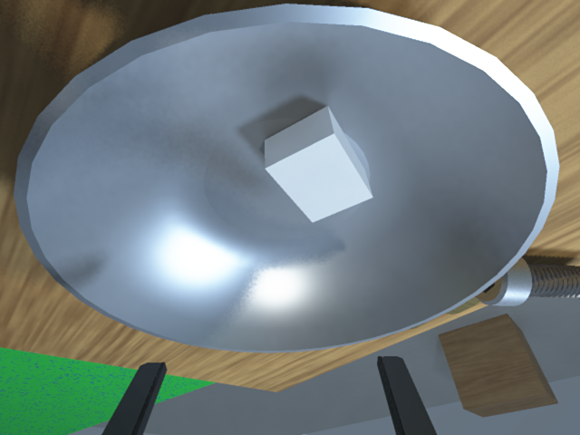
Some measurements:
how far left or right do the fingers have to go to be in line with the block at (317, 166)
16 mm right.
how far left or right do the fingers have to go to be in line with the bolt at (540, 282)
148 mm right.
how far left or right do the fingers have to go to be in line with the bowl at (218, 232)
29 mm left.
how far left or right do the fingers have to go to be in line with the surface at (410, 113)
48 mm right.
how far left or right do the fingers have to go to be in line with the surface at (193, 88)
22 mm left.
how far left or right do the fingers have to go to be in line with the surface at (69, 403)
250 mm left.
